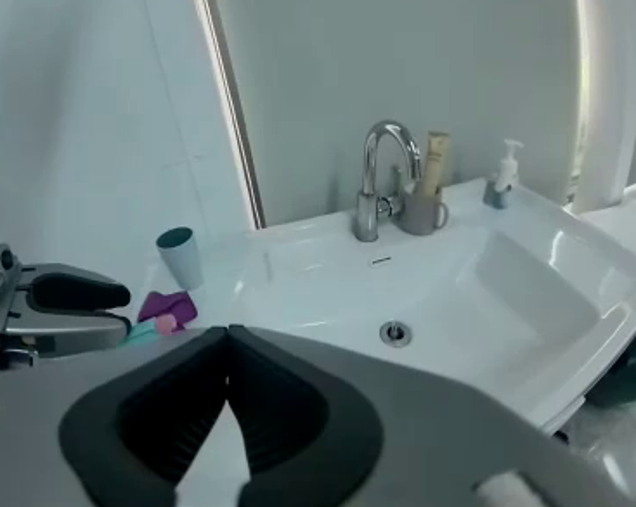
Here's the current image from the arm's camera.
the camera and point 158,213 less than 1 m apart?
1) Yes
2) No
1
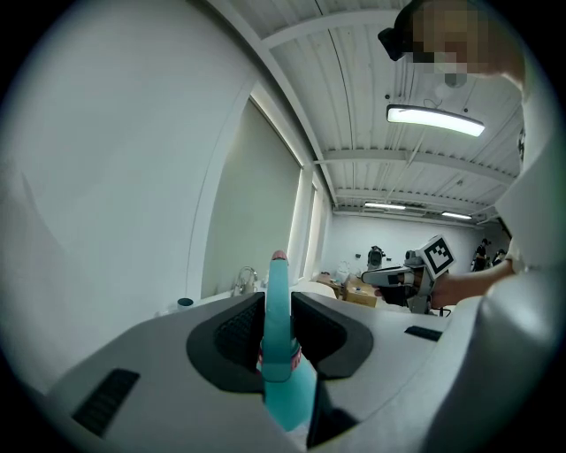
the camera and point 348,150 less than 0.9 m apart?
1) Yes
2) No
2
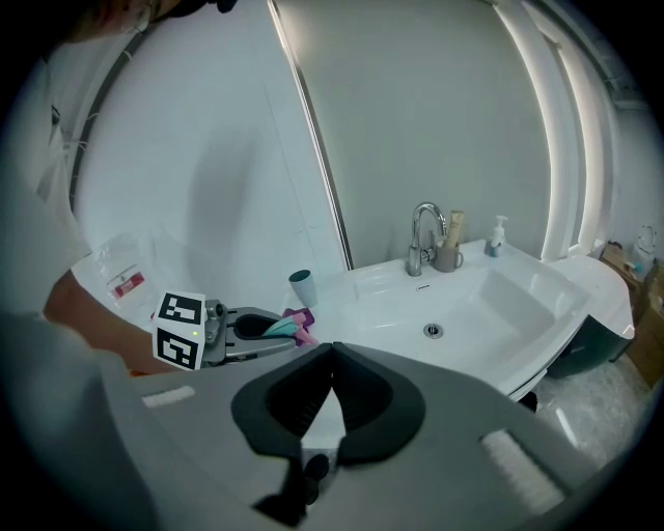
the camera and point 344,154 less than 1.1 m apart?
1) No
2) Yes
2
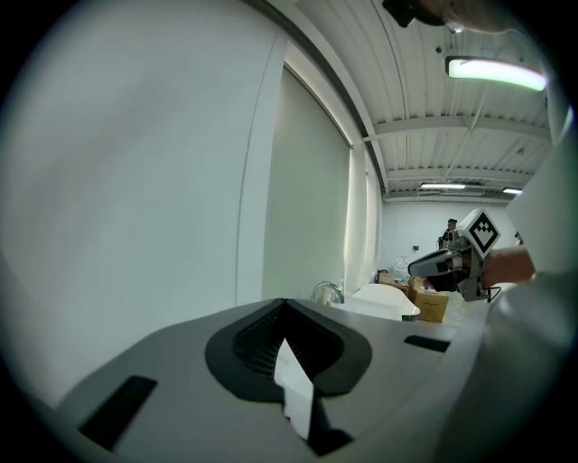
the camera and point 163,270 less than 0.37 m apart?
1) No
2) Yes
2
